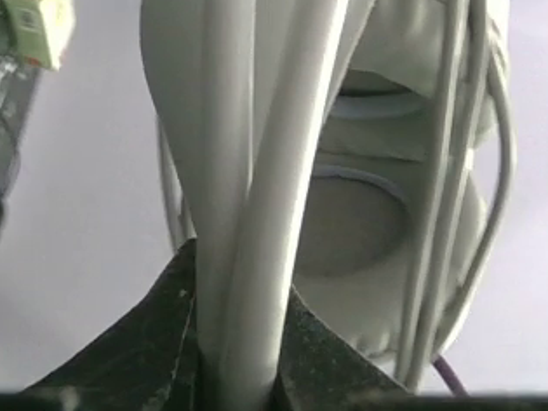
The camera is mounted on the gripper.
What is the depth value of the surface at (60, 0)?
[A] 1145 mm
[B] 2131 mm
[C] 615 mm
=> C
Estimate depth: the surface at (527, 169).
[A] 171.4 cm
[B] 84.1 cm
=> B
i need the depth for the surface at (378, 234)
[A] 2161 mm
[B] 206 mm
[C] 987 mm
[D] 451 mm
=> B
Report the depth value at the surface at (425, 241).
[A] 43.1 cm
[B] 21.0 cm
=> B
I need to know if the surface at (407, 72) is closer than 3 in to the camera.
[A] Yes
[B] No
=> B
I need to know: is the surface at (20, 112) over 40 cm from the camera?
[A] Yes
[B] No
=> A
